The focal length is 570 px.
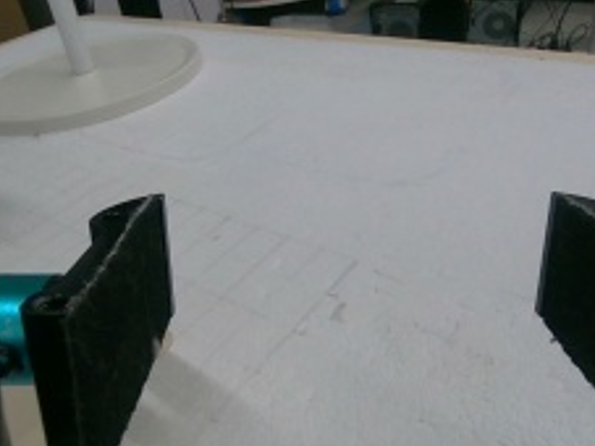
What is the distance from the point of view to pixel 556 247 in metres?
0.097

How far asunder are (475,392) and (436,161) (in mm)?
154

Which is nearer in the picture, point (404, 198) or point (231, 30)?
point (404, 198)

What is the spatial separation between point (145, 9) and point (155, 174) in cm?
132.9

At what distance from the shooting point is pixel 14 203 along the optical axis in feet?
1.122

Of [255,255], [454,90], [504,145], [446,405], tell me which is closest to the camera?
[446,405]

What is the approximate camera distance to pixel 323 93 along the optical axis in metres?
0.417

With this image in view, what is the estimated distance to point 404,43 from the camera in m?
0.484

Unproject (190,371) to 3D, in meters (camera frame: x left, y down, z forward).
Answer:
(0.040, 0.055, 0.212)

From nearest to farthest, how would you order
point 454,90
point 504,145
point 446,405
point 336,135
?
point 446,405
point 504,145
point 336,135
point 454,90

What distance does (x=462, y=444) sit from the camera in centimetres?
17.2

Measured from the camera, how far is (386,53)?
0.465 metres

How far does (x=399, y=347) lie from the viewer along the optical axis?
20.7 cm

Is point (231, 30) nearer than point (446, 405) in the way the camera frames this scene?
No

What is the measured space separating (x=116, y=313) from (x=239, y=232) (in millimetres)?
202

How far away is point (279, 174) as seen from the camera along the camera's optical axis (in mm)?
325

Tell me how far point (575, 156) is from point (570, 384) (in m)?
0.153

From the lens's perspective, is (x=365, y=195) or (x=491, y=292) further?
(x=365, y=195)

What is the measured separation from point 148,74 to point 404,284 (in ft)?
1.080

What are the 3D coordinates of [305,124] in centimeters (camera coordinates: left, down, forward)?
(-0.5, -6.5, 37.5)

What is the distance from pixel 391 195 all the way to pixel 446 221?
0.035 metres

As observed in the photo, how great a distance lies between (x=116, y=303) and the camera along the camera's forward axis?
0.265 feet

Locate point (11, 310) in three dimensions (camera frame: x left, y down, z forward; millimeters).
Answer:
(38, 12, 76)
